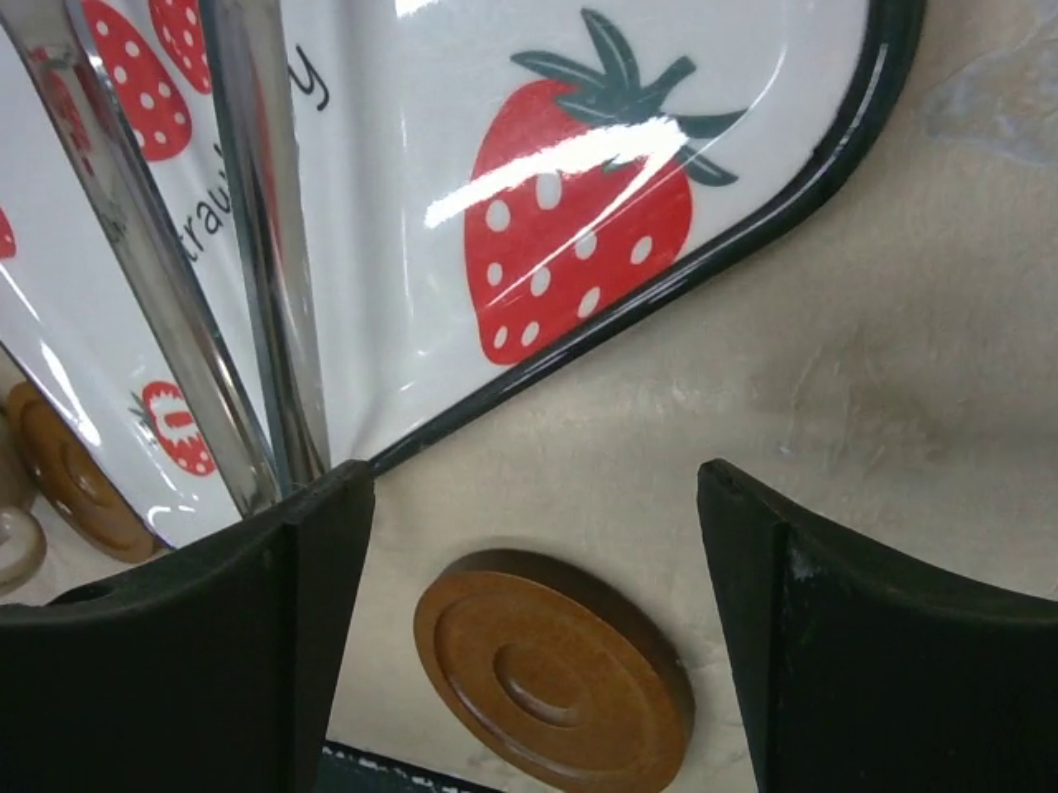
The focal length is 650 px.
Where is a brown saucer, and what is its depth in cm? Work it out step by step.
Location: (546, 661)
Edges: (429, 588), (682, 757)
Size in the image = √((682 - 429)² + (757 - 588)²) = 304 px
True size ≈ 10.4 cm
Distance from the camera = focal length · true size / size in the image = 650 · 10.4 / 304 = 22.2 cm
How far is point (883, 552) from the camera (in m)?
0.091
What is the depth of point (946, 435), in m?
0.145
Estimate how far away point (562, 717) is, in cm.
24.2
